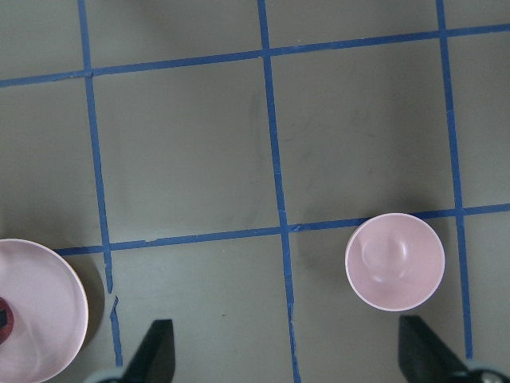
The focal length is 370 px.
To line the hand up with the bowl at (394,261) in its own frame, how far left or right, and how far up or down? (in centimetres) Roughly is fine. 17 cm right, 7 cm down
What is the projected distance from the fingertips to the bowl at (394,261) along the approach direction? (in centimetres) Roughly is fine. 33 cm
